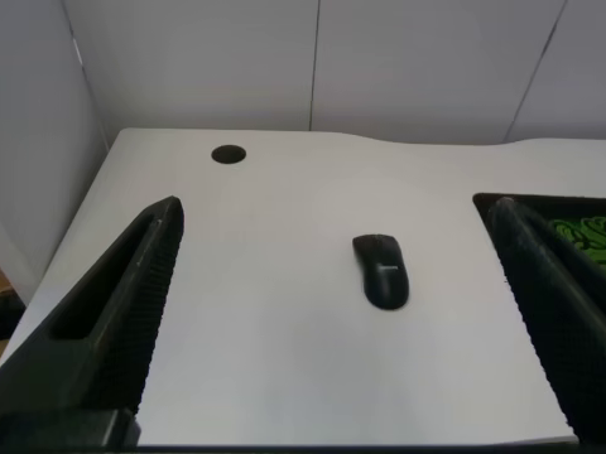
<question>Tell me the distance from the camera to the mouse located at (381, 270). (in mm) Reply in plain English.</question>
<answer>About 484 mm.</answer>
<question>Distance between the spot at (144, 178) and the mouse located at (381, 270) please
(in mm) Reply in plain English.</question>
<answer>Estimated: 397 mm.</answer>
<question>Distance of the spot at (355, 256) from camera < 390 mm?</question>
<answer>nope</answer>
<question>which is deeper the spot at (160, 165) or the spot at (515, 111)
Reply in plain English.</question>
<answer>Probably the spot at (515, 111).</answer>
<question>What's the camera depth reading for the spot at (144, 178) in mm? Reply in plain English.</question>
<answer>Estimated at 639 mm.</answer>
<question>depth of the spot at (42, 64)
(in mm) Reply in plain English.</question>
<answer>The spot at (42, 64) sits about 537 mm away.</answer>
